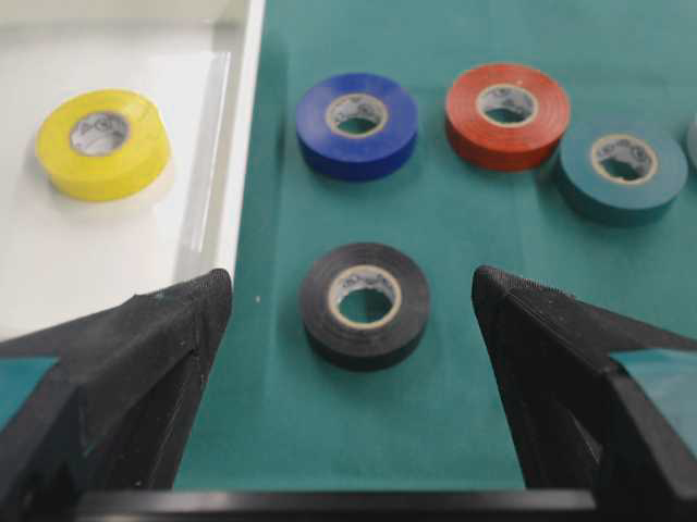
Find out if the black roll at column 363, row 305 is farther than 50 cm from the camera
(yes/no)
No

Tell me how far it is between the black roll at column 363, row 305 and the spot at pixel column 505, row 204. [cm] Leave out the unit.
10.7

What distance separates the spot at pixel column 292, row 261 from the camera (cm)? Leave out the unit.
38.5

